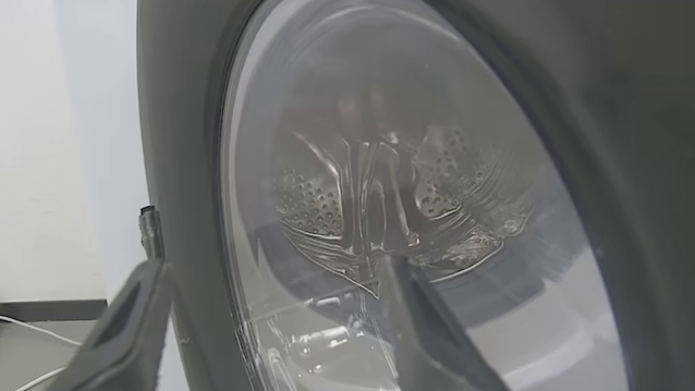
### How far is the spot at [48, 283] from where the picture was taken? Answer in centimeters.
I'd say 112.4 cm.

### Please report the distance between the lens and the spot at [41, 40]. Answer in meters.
I'd say 0.956 m.

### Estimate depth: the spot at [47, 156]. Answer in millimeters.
Close to 1031 mm.

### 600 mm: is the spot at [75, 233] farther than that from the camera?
Yep.

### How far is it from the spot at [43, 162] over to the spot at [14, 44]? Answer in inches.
9.0 in

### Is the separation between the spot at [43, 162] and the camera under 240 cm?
Yep.

